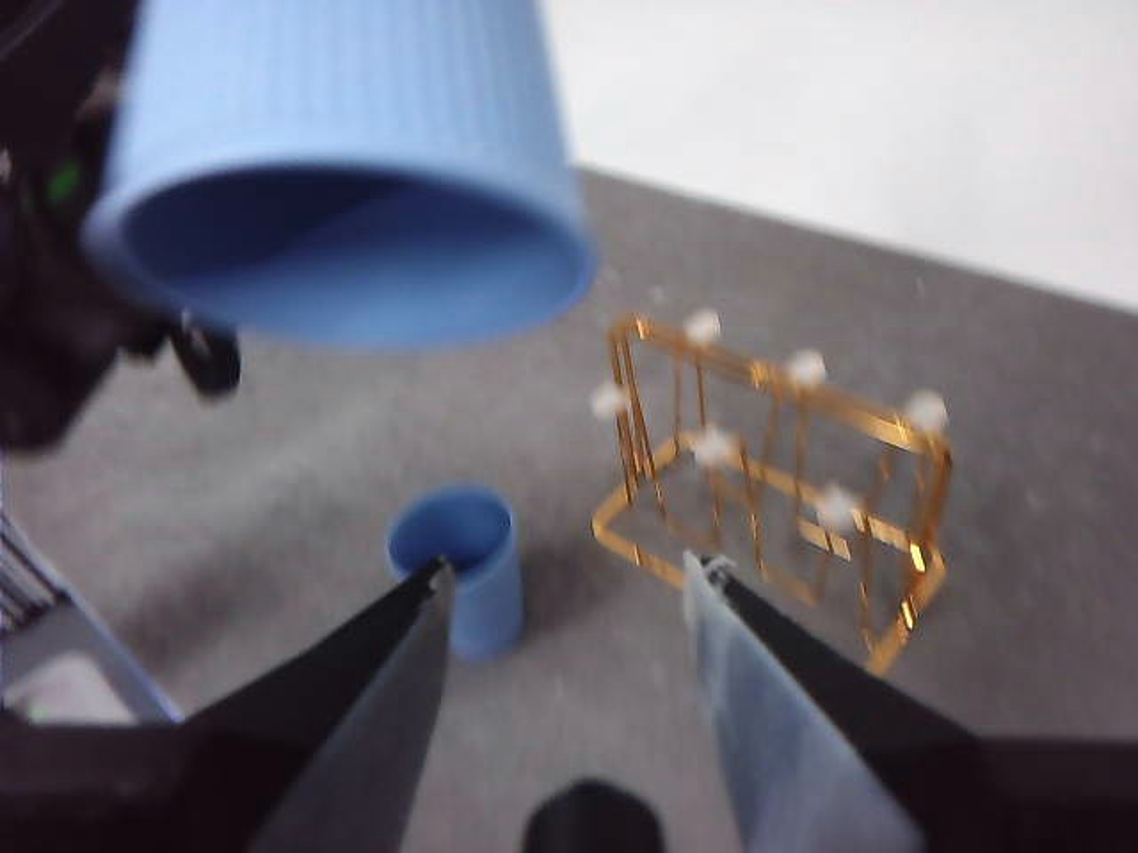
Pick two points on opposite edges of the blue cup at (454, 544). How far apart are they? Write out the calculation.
Actual size ≈ 11.3 cm
Opposite edges: (419, 500), (521, 628)
Size in pixels = √((521 - 419)² + (628 - 500)²) = 164 px
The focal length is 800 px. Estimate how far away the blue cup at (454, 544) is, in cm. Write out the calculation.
Depth = focal length · actual size / size in pixels = 800 · 11.3 / 164 = 55.1 cm
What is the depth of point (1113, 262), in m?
0.71
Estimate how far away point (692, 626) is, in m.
0.13
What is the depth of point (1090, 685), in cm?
48.5
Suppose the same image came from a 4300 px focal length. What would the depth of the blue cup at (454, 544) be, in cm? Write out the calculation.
Depth = focal length · actual size / size in pixels = 4300 · 11.3 / 164 = 296.3 cm
